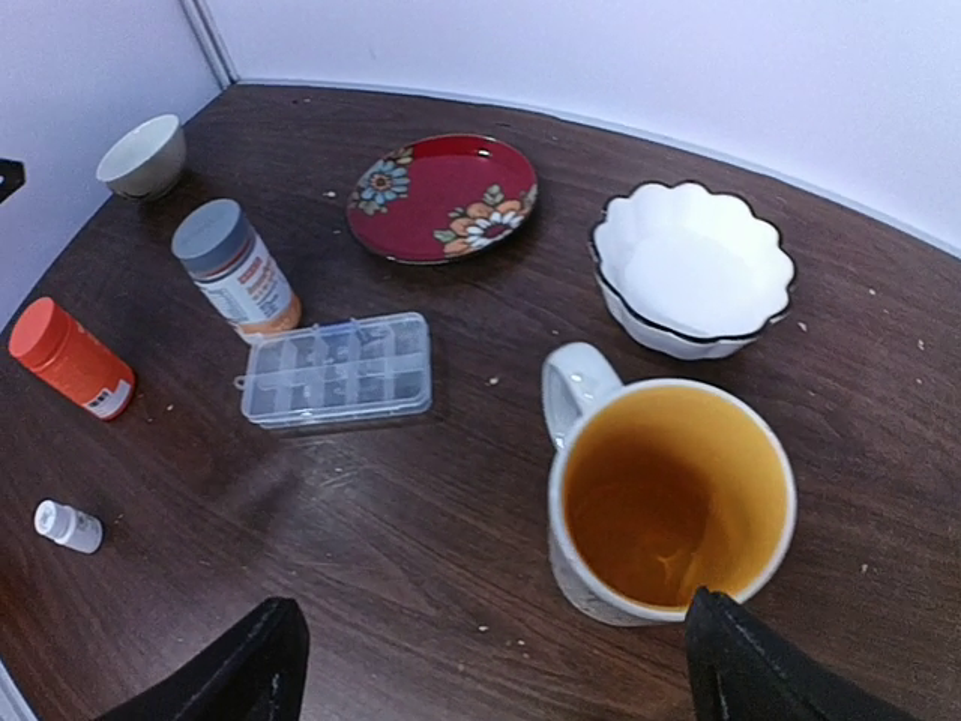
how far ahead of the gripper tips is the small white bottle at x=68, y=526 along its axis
126 millimetres
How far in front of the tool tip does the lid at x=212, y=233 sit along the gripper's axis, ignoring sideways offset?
218 millimetres
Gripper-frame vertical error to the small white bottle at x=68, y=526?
125 millimetres down
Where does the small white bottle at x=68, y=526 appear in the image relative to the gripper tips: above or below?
Above
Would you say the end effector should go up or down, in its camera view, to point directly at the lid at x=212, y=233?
Up
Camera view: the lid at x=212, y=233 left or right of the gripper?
Left
